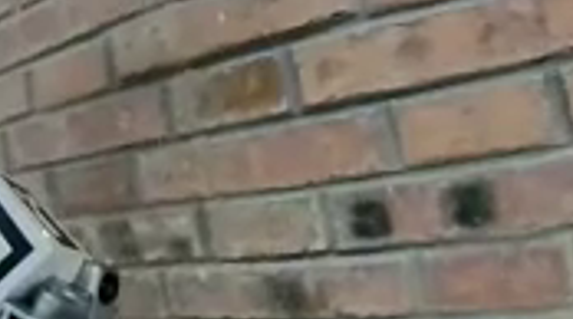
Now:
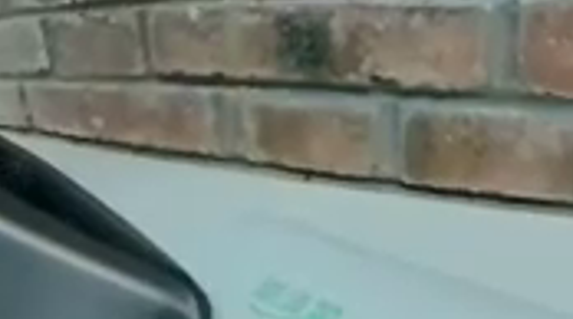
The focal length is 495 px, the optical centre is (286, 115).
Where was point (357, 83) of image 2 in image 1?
[326, 317]
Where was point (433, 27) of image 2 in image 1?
[371, 277]
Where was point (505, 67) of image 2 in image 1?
[422, 297]
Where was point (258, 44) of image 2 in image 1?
[253, 295]
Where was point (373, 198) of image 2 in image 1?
out of view
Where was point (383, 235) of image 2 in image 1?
out of view
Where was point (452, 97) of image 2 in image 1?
out of view
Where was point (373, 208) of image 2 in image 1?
out of view
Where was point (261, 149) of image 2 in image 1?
out of view
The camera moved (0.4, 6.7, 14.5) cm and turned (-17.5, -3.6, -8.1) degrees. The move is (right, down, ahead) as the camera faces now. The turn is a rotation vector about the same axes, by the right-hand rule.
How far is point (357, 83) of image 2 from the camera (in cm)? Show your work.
Same point in image 1: (326, 317)
Lens distortion: too large to triangulate
Depth ≈ 29.0 cm
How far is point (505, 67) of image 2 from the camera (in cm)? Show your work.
Same point in image 1: (422, 297)
Lens distortion: too large to triangulate
Depth ≈ 24.6 cm
